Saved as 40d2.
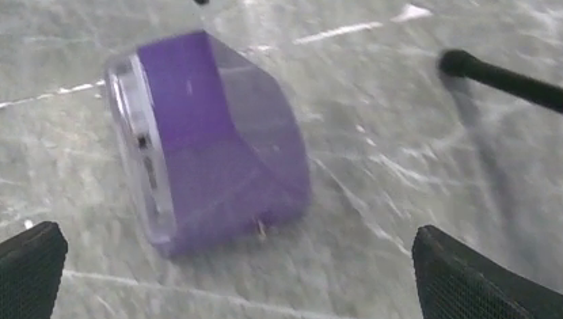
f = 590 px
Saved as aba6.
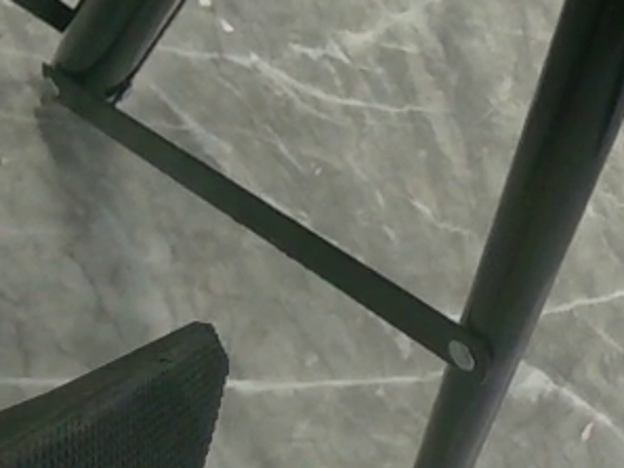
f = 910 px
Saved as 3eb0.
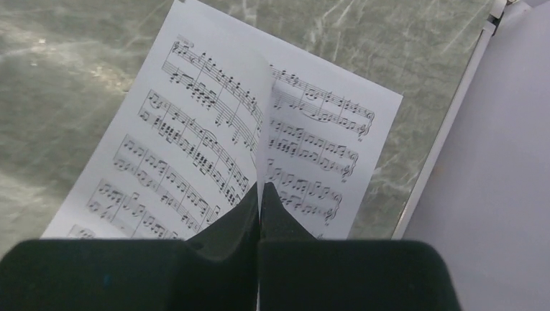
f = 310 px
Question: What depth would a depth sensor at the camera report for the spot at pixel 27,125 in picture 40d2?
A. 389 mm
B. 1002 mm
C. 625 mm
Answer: A

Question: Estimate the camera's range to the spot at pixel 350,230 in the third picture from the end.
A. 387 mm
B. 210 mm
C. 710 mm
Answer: A

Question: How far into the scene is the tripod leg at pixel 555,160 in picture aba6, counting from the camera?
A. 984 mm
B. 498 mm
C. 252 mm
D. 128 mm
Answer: D

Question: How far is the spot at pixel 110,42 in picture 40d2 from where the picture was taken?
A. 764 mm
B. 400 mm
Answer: B

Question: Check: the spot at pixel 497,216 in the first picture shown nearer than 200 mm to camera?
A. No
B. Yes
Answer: A

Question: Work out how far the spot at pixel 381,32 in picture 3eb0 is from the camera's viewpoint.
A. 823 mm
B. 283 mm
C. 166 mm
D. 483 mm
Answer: B

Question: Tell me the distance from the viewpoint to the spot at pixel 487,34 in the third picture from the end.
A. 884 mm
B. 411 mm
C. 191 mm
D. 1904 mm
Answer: B

